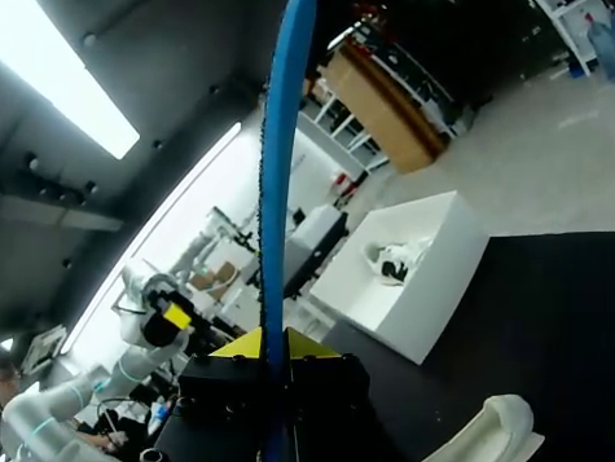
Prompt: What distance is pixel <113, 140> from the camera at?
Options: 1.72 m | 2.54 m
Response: 1.72 m

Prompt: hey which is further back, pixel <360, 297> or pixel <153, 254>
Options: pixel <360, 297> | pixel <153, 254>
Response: pixel <153, 254>

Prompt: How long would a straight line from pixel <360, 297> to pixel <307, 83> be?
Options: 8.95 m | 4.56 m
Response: 4.56 m

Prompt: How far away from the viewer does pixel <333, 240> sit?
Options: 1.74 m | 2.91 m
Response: 1.74 m

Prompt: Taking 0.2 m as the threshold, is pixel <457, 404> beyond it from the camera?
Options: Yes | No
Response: Yes

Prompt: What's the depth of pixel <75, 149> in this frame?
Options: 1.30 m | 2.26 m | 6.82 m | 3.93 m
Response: 2.26 m

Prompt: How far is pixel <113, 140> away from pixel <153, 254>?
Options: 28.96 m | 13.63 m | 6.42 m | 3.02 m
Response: 3.02 m

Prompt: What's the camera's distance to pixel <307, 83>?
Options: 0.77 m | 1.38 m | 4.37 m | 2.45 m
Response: 4.37 m

